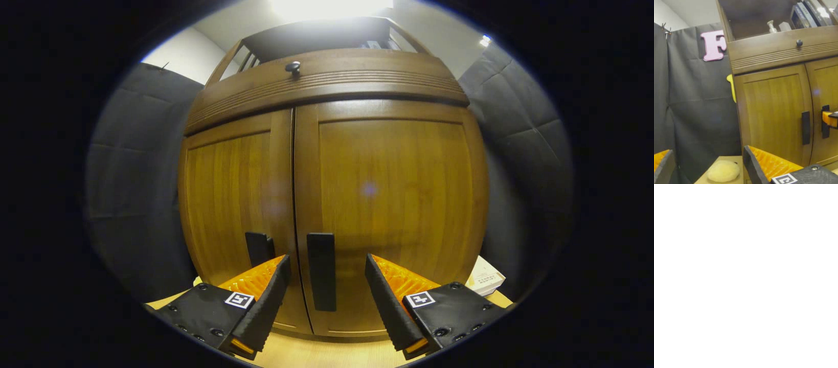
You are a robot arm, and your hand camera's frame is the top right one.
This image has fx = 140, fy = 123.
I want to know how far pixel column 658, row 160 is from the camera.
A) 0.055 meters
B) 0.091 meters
B)
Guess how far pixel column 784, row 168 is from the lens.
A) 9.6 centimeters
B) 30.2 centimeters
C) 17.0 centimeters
A)
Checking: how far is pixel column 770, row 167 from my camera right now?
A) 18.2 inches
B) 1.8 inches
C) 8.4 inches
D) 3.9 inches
D)
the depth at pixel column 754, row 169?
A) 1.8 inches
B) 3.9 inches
B)
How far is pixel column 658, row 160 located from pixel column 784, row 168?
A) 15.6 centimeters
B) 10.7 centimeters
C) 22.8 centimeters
B)
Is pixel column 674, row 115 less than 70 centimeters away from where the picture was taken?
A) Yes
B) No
B)
